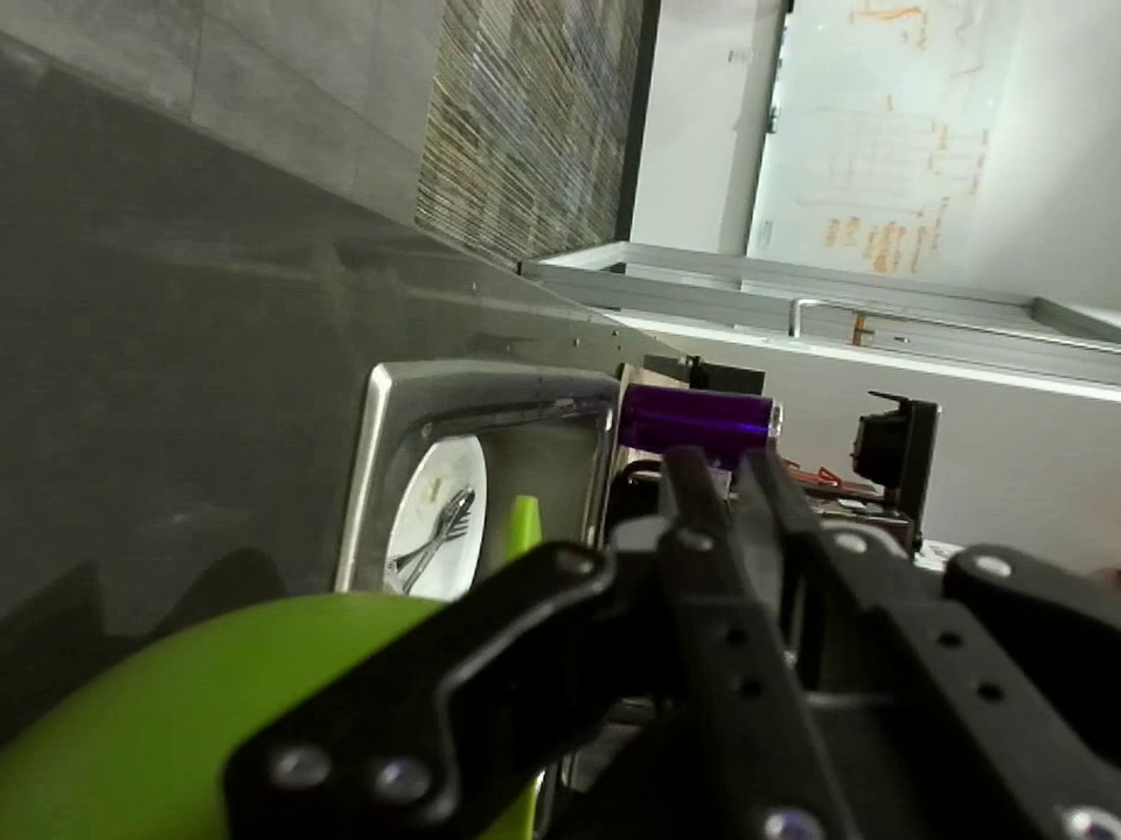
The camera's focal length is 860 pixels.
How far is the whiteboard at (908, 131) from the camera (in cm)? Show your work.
Actual size: about 118.3 cm
Edge pixels: (776, 109), (992, 146)
Size in the image = sqrt((992 - 776)^2 + (146 - 109)^2) = 219 px
Depth = focal length * actual size / size in the image = 860 * 118.3 / 219 = 464.6 cm
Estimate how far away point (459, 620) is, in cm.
10.8
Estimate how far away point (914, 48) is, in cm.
472.9
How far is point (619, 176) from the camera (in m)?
5.057
